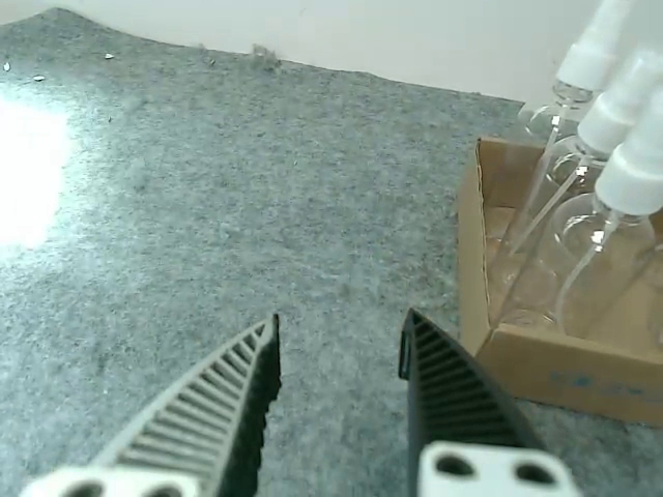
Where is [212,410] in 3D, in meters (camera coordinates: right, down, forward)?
(-0.022, 0.030, 0.090)

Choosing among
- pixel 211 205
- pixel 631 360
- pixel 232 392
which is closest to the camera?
pixel 232 392

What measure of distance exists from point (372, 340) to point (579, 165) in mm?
121

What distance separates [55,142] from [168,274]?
0.431 feet

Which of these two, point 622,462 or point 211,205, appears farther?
point 211,205

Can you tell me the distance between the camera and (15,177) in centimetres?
27.5

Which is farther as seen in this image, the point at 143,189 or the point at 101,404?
the point at 143,189

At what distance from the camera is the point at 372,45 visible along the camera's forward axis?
41.1cm

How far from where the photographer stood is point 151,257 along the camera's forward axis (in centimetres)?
24.3

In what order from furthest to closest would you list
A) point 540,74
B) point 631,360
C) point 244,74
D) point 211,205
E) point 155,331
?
1. point 540,74
2. point 244,74
3. point 211,205
4. point 155,331
5. point 631,360

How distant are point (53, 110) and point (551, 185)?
30.7cm

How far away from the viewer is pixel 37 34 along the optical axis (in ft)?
1.212

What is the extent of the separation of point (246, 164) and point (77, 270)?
109mm

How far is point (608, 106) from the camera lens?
19.2 centimetres

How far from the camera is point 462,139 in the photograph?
331 mm

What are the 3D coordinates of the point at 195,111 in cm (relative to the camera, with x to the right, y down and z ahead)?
(-8.9, -9.4, 31.1)

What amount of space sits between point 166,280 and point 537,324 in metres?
0.183

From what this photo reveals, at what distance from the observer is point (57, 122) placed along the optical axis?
0.302 meters

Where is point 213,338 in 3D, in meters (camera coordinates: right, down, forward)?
(-0.054, 0.040, 0.217)

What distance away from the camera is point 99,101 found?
0.314 meters

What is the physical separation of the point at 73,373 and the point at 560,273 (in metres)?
0.214

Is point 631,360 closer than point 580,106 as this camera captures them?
Yes

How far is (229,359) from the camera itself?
0.106 m
